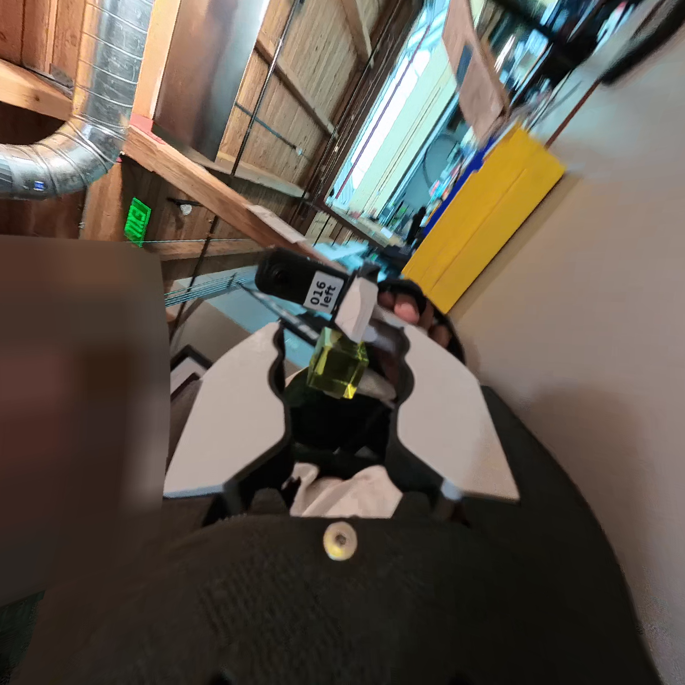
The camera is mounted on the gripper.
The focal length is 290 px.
pixel [161, 158] or the cube located at [337, 365] farther away:
pixel [161, 158]
further back: pixel [338, 33] or pixel [203, 135]:
pixel [338, 33]
pixel [295, 635] observed depth:
40 millimetres
depth diff pixel [227, 49] - pixel [199, 409]:
1801 millimetres
pixel [444, 345] depth (from camera):
231 millimetres
